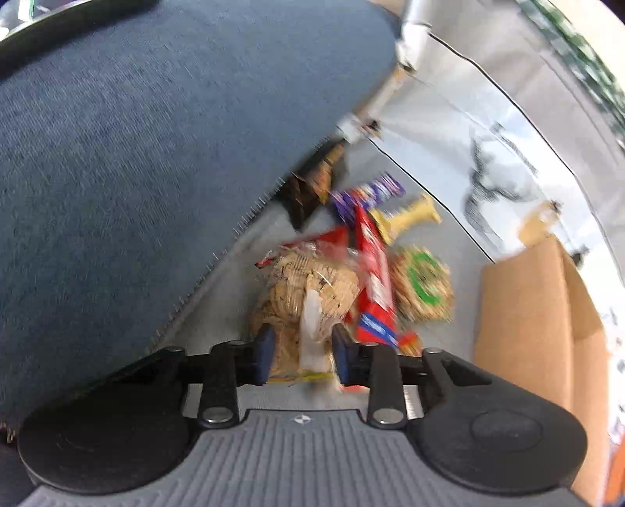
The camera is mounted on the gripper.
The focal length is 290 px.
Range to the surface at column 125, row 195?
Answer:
6.8 cm
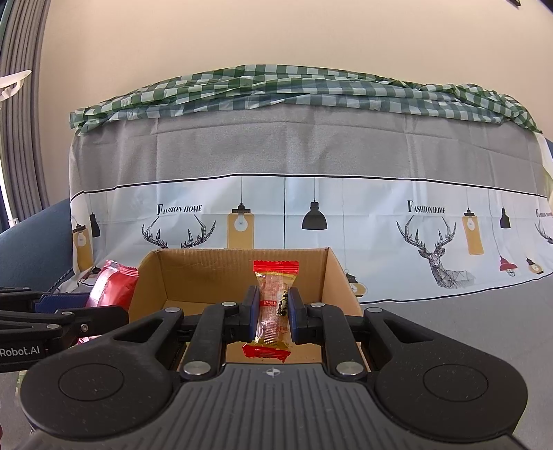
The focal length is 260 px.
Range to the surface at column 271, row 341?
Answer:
12.7 cm
